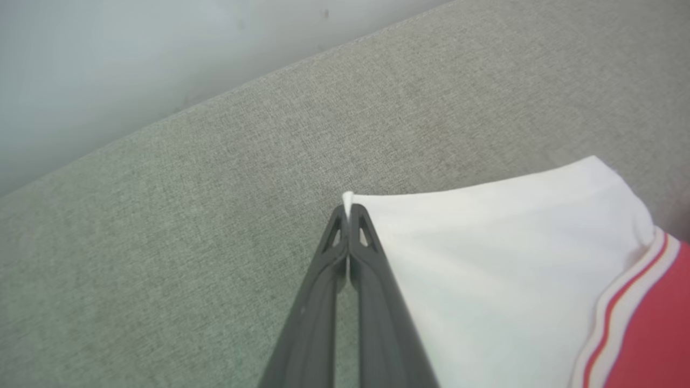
Prompt: How far into the scene is the surface at (145, 255), counting from the camera in cm?
Response: About 11.2 cm

Prompt: which is nearer, the surface at (581, 261) or the surface at (102, 319)
Response: The surface at (102, 319)

Prompt: What depth would a depth sensor at the camera report for the surface at (182, 209) in cm?
Response: About 12.0 cm

Prompt: Give me the depth of the surface at (405, 88). In cm, please.
Response: About 14.9 cm

Prompt: In this picture, how far from the camera is the surface at (569, 184) in cm?
Response: About 14.3 cm

Prompt: Calculate the distance from the surface at (182, 209) to the surface at (225, 116). In cm, please.
Response: About 5.2 cm

Prompt: How far back from the lens is the surface at (225, 116) in cm?
Response: About 13.5 cm

Prompt: Next, the distance between the surface at (569, 184) and the surface at (405, 88). In cm, please.
Response: About 10.7 cm

